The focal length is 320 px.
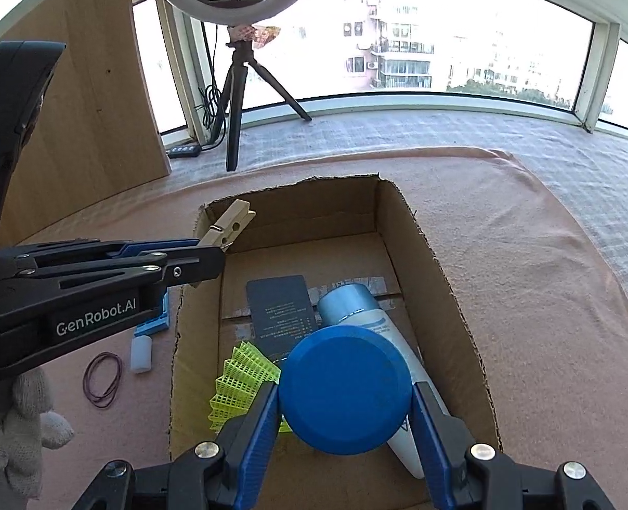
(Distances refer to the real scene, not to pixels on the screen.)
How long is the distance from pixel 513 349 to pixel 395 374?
6.83 inches

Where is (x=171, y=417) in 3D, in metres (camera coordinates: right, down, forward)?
(-0.080, 0.083, 0.145)

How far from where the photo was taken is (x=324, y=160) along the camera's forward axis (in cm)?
42.7

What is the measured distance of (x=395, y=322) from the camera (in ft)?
0.79

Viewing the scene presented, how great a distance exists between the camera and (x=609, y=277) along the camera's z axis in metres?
0.24

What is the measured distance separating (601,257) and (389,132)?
0.37m

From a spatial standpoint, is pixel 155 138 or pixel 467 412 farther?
pixel 155 138

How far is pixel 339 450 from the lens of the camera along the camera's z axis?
0.312 feet

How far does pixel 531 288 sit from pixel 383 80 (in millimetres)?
491

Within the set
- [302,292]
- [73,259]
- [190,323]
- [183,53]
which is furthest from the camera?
[183,53]

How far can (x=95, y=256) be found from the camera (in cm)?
14.6

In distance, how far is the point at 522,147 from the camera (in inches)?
18.06

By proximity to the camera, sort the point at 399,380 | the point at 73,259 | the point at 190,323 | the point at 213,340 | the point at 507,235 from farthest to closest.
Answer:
the point at 507,235 > the point at 213,340 > the point at 190,323 > the point at 73,259 > the point at 399,380

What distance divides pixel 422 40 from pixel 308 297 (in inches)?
22.06

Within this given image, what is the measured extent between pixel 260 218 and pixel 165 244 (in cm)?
14.1

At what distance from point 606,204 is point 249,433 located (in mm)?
563

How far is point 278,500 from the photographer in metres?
0.16

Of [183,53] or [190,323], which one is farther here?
[183,53]

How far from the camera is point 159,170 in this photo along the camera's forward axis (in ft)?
1.54

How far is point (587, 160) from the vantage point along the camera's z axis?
44.5cm

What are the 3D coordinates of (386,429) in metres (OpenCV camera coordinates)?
(0.024, 0.059, 0.096)

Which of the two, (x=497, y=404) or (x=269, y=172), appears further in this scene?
(x=269, y=172)

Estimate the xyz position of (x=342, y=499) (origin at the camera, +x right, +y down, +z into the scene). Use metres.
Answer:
(0.015, 0.148, 0.154)
